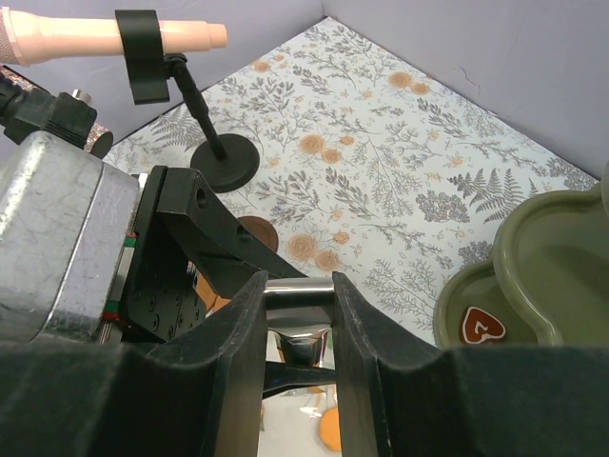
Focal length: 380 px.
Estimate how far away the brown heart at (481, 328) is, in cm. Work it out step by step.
True span ≈ 4.5 cm
Edge pixels: (463, 322), (504, 336)
Span in the image = √((504 - 463)² + (336 - 322)²) = 43 px
Depth = focal length · true span / span in the image = 380 · 4.5 / 43 = 39.8 cm
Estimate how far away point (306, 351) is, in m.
0.170
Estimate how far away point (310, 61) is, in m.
0.693
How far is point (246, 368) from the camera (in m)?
0.082
